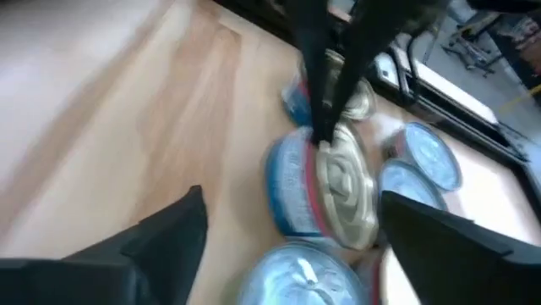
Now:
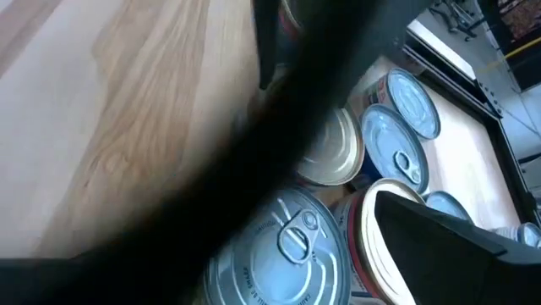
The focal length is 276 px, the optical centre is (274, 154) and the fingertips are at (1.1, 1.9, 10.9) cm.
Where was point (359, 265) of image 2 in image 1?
out of view
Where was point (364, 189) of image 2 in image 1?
[381, 250]
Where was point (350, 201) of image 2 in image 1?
[371, 263]
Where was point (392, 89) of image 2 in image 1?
[410, 142]
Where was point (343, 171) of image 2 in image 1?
[363, 234]
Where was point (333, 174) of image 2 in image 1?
[353, 236]
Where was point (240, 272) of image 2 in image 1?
out of view
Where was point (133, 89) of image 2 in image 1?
[172, 155]
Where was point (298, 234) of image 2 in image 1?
[324, 297]
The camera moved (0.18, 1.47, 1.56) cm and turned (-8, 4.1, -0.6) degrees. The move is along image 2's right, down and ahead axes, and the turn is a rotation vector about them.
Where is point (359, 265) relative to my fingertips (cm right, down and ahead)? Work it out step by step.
In image 1: out of view, so can't triangulate
Depth ≈ 16.0 cm
Right of the camera = (x − centre x) × depth / focal length = (359 − 274) × 16.0 / 276 = 4.9 cm
Down from the camera = (y − centre y) × depth / focal length = (265 − 154) × 16.0 / 276 = 6.4 cm
From the fingertips = (right, down, depth) − fingertips = (4.9, 6.4, 16.0) − (1.1, 1.9, 10.9) = (3.8, 4.5, 5.1) cm
Would the fingertips close on that exact spot? no
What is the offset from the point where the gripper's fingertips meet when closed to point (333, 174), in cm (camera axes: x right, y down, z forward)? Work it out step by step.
In image 1: (353, 236)
Lens distortion: small
Corrected for the turn = (353, 236) rotated by (8, -4.1, 0.6) degrees = (329, 195)
Shift in y = 195 − 174 = 21 px
Pixels from centre = 195 − 154 = 41 px
Depth = (focal length × move down − pixels from centre × move ahead) / shift = (276 × 1.47 − 41 × 1.56) / 21 = (405.72 − 63.96) / 21 = 341.76 / 21 = 16.3 cm
Right of the camera = (x − centre x) × depth / focal length = (333 − 274) × 16.3 / 276 = 3.5 cm
Down from the camera = (y − centre y) × depth / focal length = (174 − 154) × 16.3 / 276 = 1.2 cm
From the fingertips = (right, down, depth) − fingertips = (3.5, 1.2, 16.3) − (1.1, 1.9, 10.9) = (2.4, -0.7, 5.4) cm
Would the fingertips close on that exact spot? no
